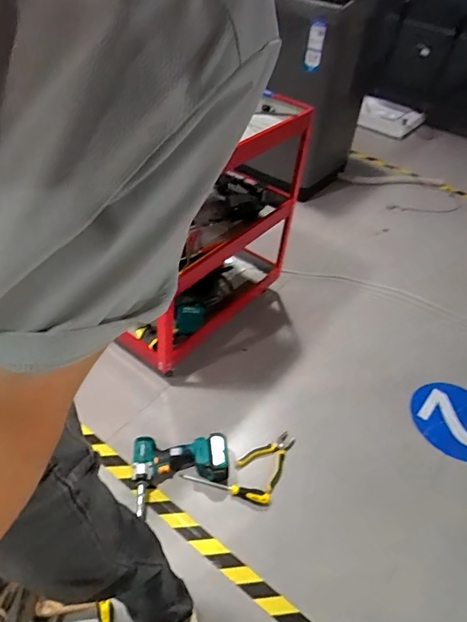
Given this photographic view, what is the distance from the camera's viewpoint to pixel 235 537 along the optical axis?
3.685 feet

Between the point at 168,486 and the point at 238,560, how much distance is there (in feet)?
0.847

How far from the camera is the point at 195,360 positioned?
1.626 metres

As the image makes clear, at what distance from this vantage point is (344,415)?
1.474m

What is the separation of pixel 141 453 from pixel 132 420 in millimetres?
126

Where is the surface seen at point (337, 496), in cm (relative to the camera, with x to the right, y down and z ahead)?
(28.3, 50.6, 123.4)

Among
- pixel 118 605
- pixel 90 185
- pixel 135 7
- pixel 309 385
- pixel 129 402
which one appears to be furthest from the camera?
pixel 309 385

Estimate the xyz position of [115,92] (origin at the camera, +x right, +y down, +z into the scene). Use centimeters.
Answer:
(-3.8, -7.0, 14.6)

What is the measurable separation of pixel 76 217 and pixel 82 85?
0.144ft

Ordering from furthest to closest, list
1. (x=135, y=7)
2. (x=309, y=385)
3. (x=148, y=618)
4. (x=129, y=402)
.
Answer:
(x=309, y=385), (x=129, y=402), (x=148, y=618), (x=135, y=7)

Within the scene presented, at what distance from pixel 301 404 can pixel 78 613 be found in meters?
0.830

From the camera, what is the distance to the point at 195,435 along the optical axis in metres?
1.330

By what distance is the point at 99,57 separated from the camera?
0.460 ft

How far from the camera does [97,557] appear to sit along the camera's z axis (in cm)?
62.0

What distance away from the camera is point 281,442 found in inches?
51.83

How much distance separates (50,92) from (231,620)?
1168 mm

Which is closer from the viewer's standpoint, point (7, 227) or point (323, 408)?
point (7, 227)

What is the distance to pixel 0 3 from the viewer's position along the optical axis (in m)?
0.138

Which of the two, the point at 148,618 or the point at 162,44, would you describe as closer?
the point at 162,44

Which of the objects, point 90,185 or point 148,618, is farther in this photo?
point 148,618

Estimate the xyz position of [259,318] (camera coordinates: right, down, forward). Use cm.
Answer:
(10.1, 3.1, 174.6)

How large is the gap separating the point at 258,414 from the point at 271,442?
0.110 m

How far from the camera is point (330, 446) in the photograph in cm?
136.4
